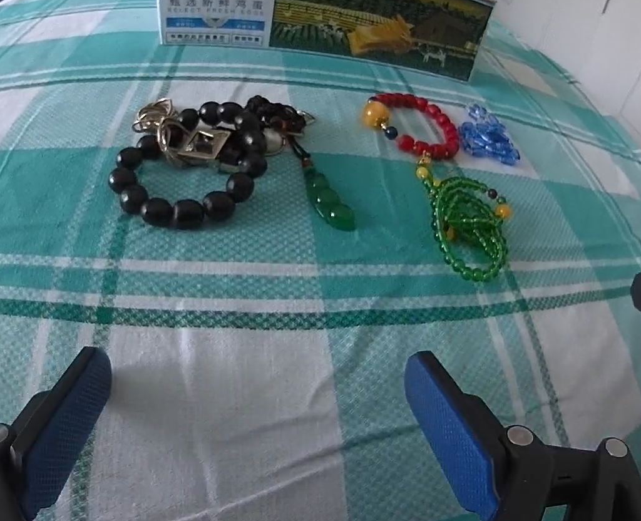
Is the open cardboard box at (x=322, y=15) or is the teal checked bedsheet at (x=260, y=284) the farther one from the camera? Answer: open cardboard box
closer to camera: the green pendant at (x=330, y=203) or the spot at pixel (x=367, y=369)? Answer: spot at pixel (x=367, y=369)
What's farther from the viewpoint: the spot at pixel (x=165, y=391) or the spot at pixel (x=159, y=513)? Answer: spot at pixel (x=165, y=391)
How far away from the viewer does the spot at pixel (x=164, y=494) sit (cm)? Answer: 8.9
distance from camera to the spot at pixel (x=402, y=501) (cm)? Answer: 10.3
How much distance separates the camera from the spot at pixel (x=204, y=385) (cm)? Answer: 11.3
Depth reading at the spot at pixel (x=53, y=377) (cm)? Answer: 9.9
